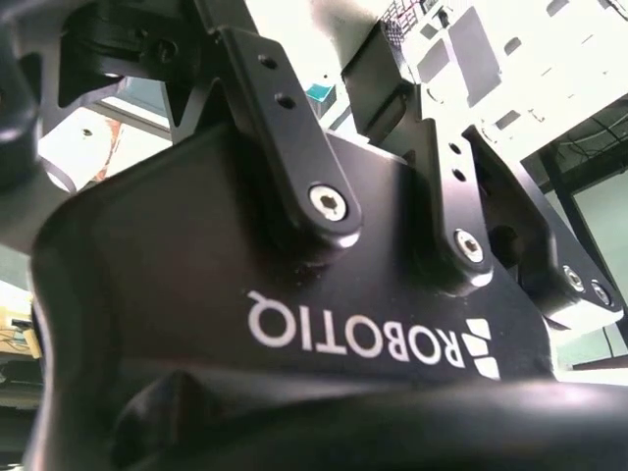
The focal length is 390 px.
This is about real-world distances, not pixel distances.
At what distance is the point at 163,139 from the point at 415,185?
473 mm

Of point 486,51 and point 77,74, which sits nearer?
point 77,74

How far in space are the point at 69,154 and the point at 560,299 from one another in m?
0.587

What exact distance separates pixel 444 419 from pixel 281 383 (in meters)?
0.025

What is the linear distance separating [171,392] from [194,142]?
49mm

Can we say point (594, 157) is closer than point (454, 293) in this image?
No

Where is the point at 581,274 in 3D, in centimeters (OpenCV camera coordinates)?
(7.9, 1.2, 11.2)

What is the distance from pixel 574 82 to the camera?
394 mm

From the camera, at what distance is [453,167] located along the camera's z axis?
0.346 ft

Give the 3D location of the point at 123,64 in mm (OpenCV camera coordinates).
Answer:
(-54, -49, 111)

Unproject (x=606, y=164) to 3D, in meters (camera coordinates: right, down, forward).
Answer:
(1.312, -0.309, 1.705)

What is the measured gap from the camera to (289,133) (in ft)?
0.267

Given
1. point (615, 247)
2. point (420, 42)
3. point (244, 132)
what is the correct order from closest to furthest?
1. point (244, 132)
2. point (420, 42)
3. point (615, 247)

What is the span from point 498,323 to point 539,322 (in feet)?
0.052

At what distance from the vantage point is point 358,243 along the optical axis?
3.30 inches

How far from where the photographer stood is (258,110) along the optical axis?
0.081 meters

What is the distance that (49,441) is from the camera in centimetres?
5.1

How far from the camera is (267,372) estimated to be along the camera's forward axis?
0.199 ft

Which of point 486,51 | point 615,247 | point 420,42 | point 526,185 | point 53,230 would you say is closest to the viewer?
point 53,230

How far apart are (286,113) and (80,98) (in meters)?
0.065

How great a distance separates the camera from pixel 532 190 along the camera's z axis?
0.127 metres

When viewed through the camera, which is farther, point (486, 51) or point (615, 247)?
point (615, 247)

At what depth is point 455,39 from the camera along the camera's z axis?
0.357 meters
